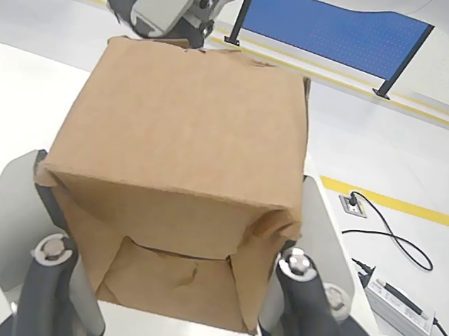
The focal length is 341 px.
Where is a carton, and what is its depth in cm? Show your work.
Location: (185, 140)
Endpoints: (49, 150), (301, 206)
Size in the image = sqrt((301 - 49)^2 + (206 - 150)^2) = 258 px
Physical size ≈ 7.1 cm
Distance from the camera = focal length * physical size / size in the image = 341 * 7.1 / 258 = 9.4 cm
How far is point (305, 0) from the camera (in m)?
2.754
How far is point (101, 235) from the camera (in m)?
0.112
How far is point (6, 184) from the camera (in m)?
0.099
